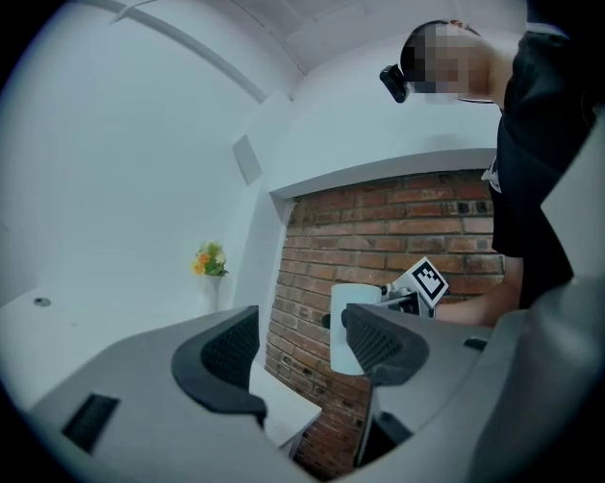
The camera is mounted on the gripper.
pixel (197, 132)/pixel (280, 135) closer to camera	pixel (197, 132)
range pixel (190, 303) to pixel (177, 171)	55.4 cm
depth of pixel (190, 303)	49.3 cm
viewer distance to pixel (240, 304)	54.9 cm
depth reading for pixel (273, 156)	67.5 cm
